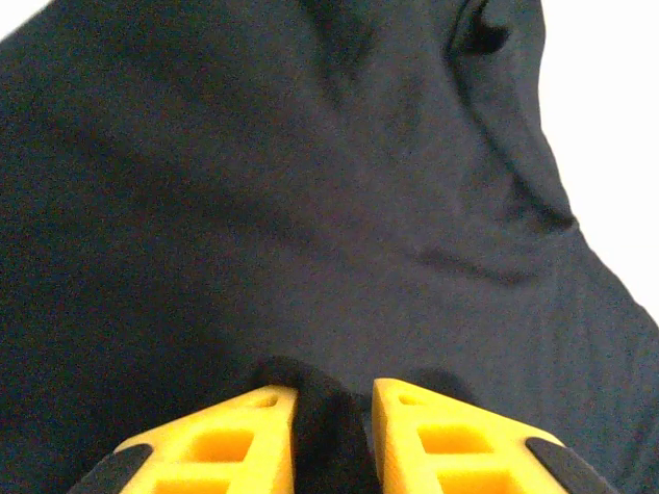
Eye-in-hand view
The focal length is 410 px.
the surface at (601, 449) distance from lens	31.9 centimetres.
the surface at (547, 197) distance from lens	24.4 centimetres.
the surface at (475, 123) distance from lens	19.5 centimetres.
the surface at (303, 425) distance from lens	8.8 centimetres.
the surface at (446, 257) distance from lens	18.4 centimetres.
